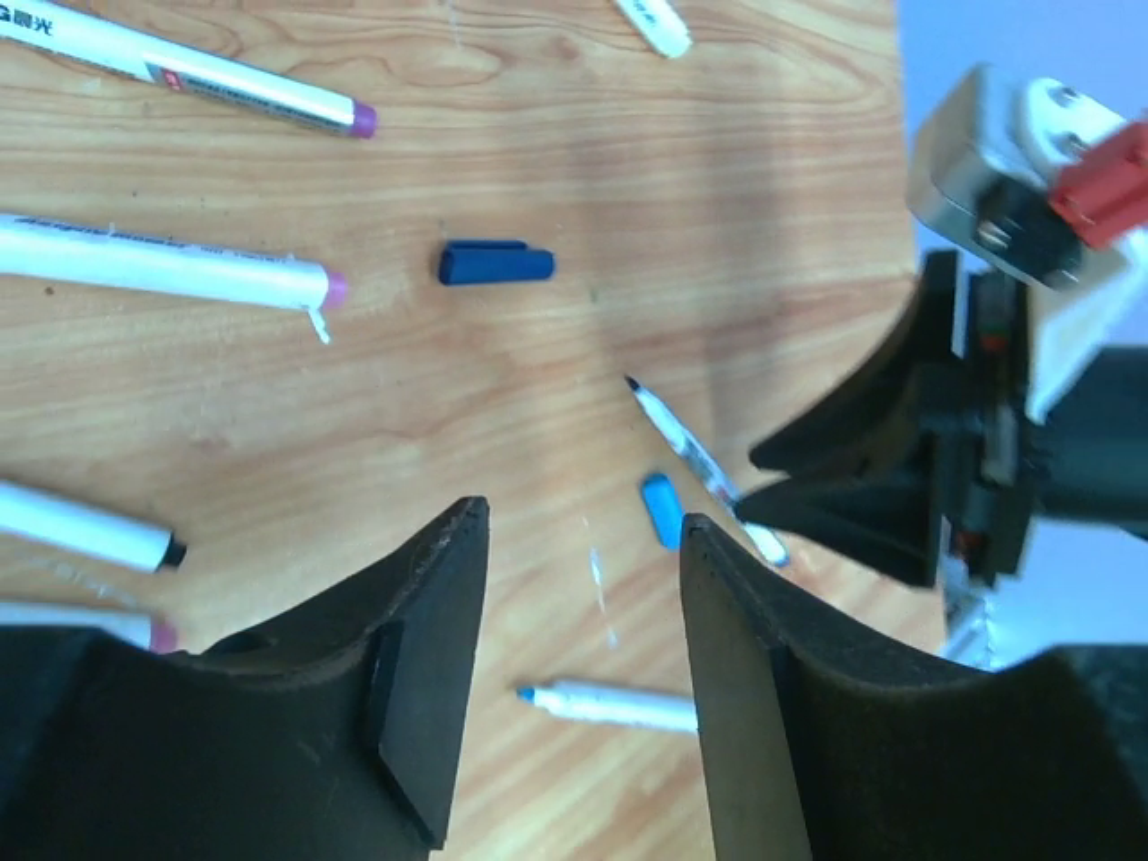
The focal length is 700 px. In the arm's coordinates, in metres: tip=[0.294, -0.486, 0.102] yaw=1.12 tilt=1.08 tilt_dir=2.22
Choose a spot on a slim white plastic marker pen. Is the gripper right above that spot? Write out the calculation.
Slim white plastic marker pen: at (38, 515)
Where the gripper would land: (394, 498)
Error right in the picture: about -0.089 m
Error up in the picture: about -0.002 m
Picture right, in the arm's axes = (cos(yaw), sin(yaw)) = (cos(1.12), sin(1.12)) = (0.436, 0.900)
Picture up, in the arm's axes = (-sin(yaw), cos(yaw)) = (-0.900, 0.436)
Move = error right * picture right + error up * picture up = -0.089 * (0.436, 0.900) + (-0.002) * (-0.900, 0.436) = (-0.037, -0.081) m
Target = tip + move = (0.294, -0.486) + (-0.037, -0.081) = (0.257, -0.567) m
Distance to move = sqrt((-0.037)^2 + (-0.081)^2) = 0.089 m
Lined up (within 0.02 m)? 0.089 >= 0.02, so no
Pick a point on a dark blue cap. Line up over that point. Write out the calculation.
Dark blue cap: at (472, 260)
Where the gripper would land: (394, 498)
Error right in the picture: about 0.017 m
Error up in the picture: about 0.076 m
Picture right, in the arm's axes = (cos(yaw), sin(yaw)) = (cos(1.12), sin(1.12)) = (0.436, 0.900)
Picture up, in the arm's axes = (-sin(yaw), cos(yaw)) = (-0.900, 0.436)
Move = error right * picture right + error up * picture up = 0.017 * (0.436, 0.900) + 0.076 * (-0.900, 0.436) = (-0.061, 0.048) m
Target = tip + move = (0.294, -0.486) + (-0.061, 0.048) = (0.233, -0.438) m
Distance to move = sqrt((-0.061)^2 + 0.048^2) = 0.078 m
Lined up before moving (within 0.02 m)? 0.078 >= 0.02, so no
